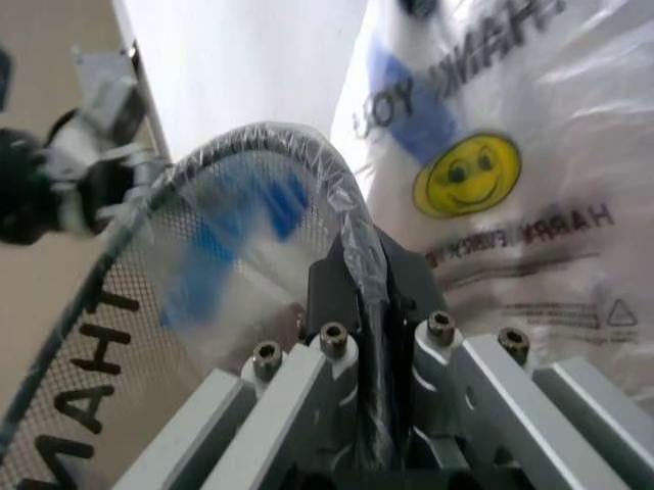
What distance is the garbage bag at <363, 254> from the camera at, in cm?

Maybe 11.0 cm.

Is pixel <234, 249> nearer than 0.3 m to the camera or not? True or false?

True.

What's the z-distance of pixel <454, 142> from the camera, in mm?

361 mm, roughly.

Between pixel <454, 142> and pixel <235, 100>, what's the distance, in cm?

Around 44.3 cm.

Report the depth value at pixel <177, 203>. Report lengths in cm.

Looks like 19.1 cm.

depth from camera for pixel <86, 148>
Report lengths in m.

I'd say 0.264 m.

